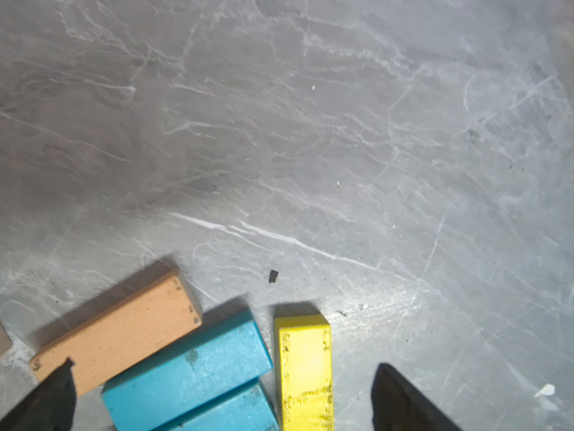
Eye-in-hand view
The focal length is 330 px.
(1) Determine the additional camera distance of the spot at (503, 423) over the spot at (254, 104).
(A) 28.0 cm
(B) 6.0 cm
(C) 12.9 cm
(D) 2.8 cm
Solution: B
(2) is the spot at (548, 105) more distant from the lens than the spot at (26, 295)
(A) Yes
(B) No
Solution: A
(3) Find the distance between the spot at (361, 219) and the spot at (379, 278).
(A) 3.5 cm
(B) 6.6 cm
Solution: A
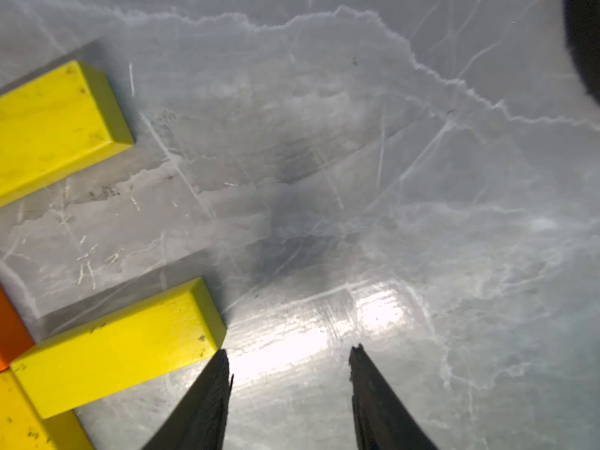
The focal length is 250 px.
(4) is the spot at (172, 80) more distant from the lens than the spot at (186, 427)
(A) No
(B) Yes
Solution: B
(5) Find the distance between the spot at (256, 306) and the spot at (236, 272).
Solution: 1.8 cm.
